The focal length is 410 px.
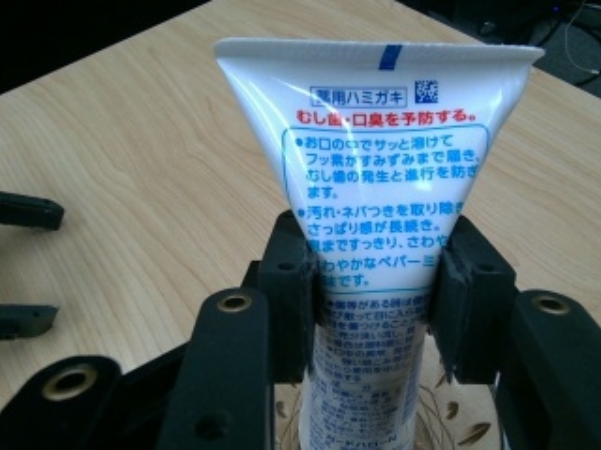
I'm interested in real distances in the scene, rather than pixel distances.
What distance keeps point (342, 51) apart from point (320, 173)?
0.078 ft

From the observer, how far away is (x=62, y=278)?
0.282m

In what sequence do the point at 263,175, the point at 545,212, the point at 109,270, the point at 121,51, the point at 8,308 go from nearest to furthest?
the point at 8,308, the point at 545,212, the point at 109,270, the point at 263,175, the point at 121,51

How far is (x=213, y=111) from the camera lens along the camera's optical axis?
36.0 cm

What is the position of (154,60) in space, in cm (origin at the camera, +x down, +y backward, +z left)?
(-16.3, -41.7, 14.3)

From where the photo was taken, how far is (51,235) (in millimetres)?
305

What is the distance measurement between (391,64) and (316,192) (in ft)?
0.095

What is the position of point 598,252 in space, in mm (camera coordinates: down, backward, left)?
(17, -237, -185)

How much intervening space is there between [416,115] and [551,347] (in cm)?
4.8

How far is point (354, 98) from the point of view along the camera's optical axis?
0.079 m

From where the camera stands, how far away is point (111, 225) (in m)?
0.302

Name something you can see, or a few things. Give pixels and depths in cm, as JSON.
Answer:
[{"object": "toothpaste tube", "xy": [361, 422], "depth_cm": 9.2}]

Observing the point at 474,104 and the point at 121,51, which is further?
the point at 121,51

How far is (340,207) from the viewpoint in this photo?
0.271ft

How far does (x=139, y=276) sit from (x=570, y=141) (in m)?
0.321

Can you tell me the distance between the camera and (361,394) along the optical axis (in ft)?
0.296

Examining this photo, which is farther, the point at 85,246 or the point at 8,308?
the point at 85,246

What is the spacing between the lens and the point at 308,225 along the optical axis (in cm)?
8.5
